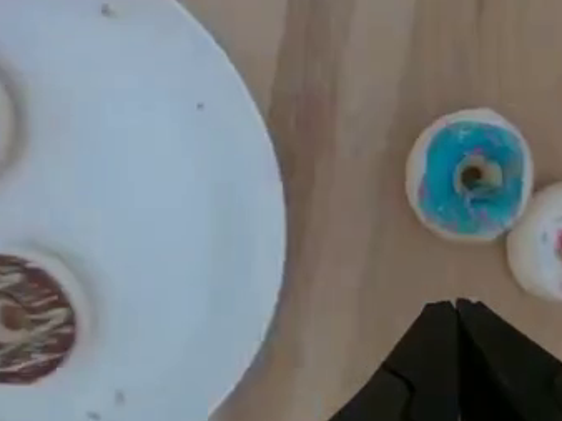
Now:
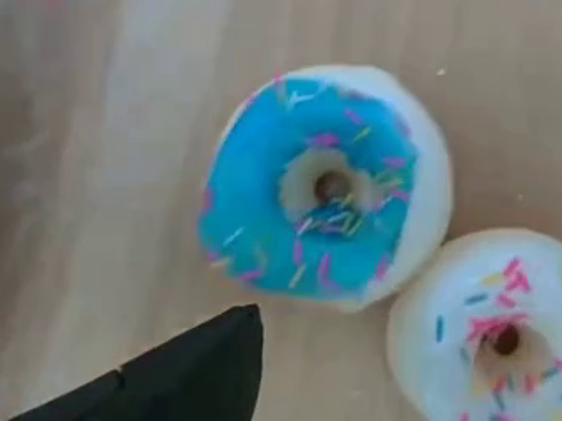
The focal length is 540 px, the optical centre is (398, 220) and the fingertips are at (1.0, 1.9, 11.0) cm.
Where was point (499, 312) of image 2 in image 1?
out of view
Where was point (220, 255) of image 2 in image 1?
[434, 219]
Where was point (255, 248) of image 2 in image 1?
[452, 213]
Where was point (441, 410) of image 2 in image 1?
[549, 279]
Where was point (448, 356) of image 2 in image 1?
[549, 251]
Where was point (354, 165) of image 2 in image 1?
[487, 161]
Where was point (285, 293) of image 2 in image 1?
[467, 234]
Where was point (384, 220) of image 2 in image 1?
[510, 191]
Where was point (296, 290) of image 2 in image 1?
[473, 231]
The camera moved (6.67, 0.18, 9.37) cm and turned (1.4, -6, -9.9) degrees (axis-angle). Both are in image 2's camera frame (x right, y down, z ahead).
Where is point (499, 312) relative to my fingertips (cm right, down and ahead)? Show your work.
Match in image 1: out of view, so can't triangulate
Depth ≈ 10.8 cm
Right of the camera = (x − centre x) × depth / focal length = (499 − 398) × 10.8 / 540 = 2.0 cm
Down from the camera = (y − centre y) × depth / focal length = (312 − 220) × 10.8 / 540 = 1.8 cm
Offset = (right, down, depth) − fingertips = (2.0, 1.8, 10.8) − (1.0, 1.9, 11.0) = (1.0, -0.1, -0.2) cm
Between the fingers? yes
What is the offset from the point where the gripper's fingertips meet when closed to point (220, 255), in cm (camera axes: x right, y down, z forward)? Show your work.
Match in image 1: (434, 219)
Lens distortion: small
Without the rotation = (434, 219) rotated by (-1.4, 6, 9.9) degrees = (490, 243)
Shift in x = 490 − 220 = 270 px
Pixels from centre = 490 − 398 = 92 px
Depth = (focal length × move right − pixels from centre × move ahead) / shift = (540 × 6.67 − 92 × 9.37) / 270 = (3601.8 − 862.04) / 270 = 2739.76 / 270 = 10.1 cm
Right of the camera = (x − centre x) × depth / focal length = (220 − 398) × 10.1 / 540 = -3.3 cm
Down from the camera = (y − centre y) × depth / focal length = (255 − 220) × 10.1 / 540 = 0.7 cm
Offset = (right, down, depth) − fingertips = (-3.3, 0.7, 10.1) − (1.0, 1.9, 11.0) = (-4.3, -1.2, -0.9) cm
Between the fingers? maybe
